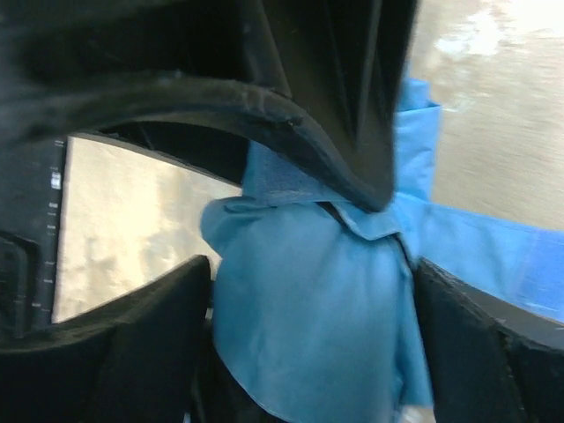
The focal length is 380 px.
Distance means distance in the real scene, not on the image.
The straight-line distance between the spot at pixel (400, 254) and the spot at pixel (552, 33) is 10 cm.
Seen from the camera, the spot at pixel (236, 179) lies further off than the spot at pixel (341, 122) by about 5 cm.
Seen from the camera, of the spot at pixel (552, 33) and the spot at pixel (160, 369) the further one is the spot at pixel (552, 33).
